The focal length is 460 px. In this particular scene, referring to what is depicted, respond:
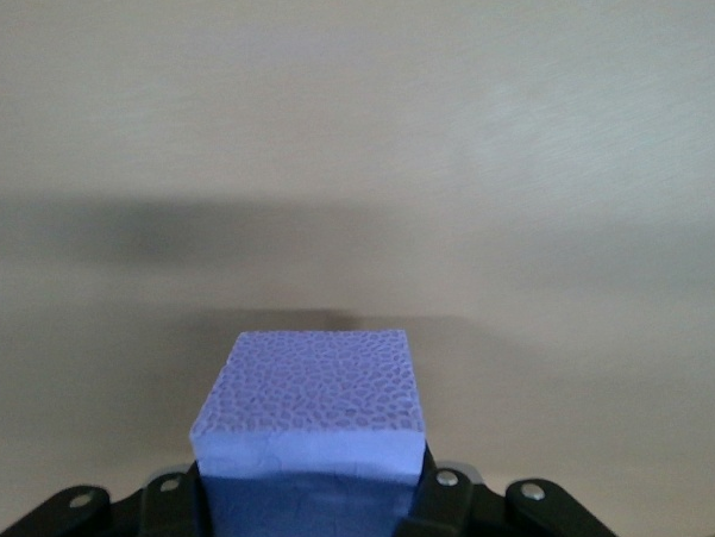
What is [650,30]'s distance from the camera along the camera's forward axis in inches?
7.27

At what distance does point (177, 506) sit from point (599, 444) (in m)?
0.196

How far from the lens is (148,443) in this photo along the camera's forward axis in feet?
0.747

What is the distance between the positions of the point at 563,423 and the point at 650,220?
0.100m

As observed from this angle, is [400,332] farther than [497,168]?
No

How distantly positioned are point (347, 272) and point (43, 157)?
148 millimetres

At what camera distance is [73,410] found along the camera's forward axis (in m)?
0.224

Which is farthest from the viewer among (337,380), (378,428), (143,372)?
(143,372)

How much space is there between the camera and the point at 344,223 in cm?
20.5

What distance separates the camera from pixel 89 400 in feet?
0.734

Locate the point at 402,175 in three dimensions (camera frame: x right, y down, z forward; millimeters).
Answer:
(20, -40, 200)

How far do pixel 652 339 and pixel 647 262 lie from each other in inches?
1.42

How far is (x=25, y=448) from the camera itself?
22.7 cm

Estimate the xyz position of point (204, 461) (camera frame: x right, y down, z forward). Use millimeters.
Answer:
(-38, 48, 114)

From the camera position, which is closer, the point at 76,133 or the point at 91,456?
the point at 76,133

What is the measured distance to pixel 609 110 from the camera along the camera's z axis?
0.191 metres

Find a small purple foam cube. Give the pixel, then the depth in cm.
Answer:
(311, 412), 11.8 cm

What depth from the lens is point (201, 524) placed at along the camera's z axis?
9.9cm
